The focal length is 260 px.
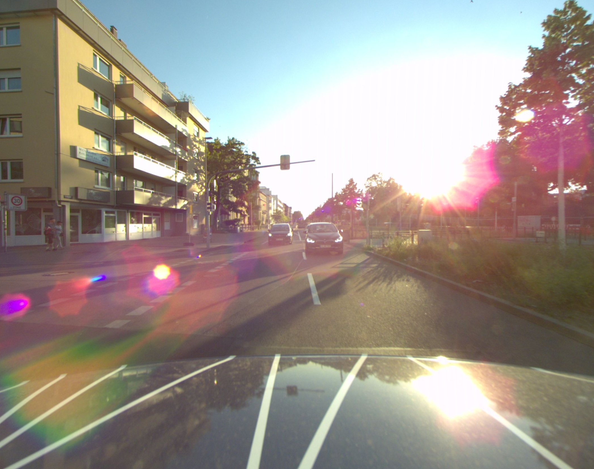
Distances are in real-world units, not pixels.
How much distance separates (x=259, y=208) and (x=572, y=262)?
70.4 metres

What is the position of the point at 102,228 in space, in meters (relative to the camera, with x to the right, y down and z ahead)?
(-14.48, -0.42, 17.95)

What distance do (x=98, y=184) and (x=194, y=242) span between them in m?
7.97

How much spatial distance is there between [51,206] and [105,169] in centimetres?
452

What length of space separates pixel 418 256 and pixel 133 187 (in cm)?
2216

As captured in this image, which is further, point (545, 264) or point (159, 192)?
point (159, 192)

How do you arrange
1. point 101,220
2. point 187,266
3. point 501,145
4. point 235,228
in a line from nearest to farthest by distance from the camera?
point 187,266, point 101,220, point 235,228, point 501,145

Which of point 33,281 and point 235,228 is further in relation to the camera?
point 235,228

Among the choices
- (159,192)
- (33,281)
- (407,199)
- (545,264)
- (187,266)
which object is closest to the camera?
(545,264)

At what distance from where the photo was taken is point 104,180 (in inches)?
801

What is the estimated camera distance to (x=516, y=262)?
22.7 feet

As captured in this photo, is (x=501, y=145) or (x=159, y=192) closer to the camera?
(x=159, y=192)

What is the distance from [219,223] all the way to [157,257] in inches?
1244

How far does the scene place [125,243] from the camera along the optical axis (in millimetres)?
18603

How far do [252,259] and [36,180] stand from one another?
47.8 ft

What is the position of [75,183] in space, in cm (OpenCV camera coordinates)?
(-1429, -323, 1528)

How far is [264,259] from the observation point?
1185 centimetres

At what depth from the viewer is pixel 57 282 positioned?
7.13 meters

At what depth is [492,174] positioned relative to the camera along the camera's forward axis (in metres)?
61.0

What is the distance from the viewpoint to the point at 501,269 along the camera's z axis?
6.35 meters

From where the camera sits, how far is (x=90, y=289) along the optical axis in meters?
6.38

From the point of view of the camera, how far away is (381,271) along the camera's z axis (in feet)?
29.3

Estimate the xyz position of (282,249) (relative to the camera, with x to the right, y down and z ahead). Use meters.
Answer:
(-1.03, 0.95, 16.73)
